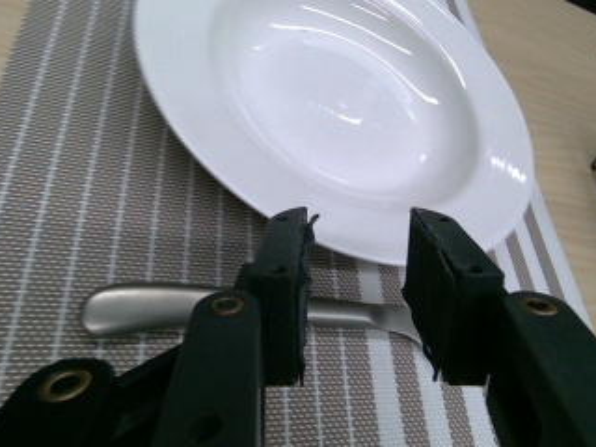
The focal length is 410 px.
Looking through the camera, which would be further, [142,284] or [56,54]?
[56,54]

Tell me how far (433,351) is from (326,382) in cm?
8.6

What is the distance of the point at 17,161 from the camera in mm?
158

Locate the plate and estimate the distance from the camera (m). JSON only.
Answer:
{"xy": [351, 120], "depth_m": 0.222}

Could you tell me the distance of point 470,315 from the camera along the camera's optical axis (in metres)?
0.074

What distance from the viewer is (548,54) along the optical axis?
37.1 cm

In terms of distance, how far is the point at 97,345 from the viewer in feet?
0.455

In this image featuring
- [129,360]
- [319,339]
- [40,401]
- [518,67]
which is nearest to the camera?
[40,401]

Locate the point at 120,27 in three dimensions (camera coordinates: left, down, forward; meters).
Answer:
(0.087, -0.097, 0.205)

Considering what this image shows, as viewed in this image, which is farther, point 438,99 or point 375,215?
point 438,99

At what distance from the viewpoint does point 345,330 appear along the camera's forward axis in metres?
0.171

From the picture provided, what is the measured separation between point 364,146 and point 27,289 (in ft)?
0.525

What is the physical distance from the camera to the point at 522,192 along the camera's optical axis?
0.201m

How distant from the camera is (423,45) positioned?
0.817ft

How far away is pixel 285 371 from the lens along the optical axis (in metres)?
0.078

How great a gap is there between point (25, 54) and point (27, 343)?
0.405 ft

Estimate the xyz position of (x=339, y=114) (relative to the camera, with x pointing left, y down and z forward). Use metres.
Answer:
(-0.023, -0.060, 0.221)

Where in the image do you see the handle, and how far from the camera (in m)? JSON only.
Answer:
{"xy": [121, 308], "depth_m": 0.140}

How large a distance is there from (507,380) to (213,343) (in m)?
0.049
